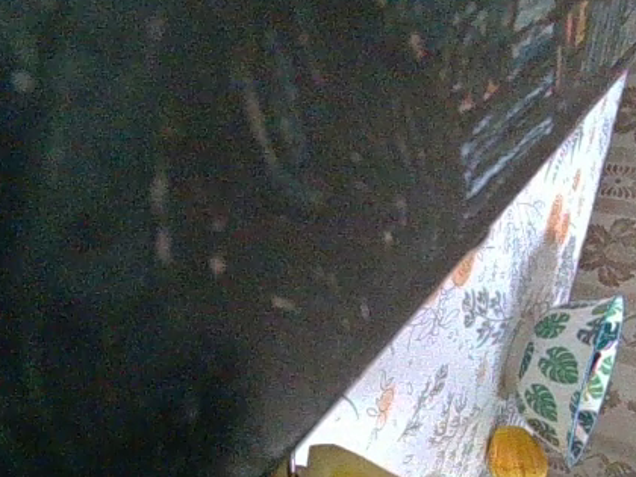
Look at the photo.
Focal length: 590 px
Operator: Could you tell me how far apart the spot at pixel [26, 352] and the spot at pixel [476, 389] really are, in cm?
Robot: 37.1 cm
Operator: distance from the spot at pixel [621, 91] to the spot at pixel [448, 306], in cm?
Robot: 37.6 cm
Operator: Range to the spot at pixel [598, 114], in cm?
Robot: 50.6 cm
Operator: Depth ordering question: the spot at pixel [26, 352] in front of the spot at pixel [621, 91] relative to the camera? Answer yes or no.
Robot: yes
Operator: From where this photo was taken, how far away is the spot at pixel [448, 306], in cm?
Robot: 30.6 cm
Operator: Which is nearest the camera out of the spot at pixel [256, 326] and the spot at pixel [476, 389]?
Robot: the spot at pixel [256, 326]
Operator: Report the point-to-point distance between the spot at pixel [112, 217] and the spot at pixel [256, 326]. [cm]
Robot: 1.9 cm
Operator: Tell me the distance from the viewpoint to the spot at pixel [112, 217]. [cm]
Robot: 4.0 cm
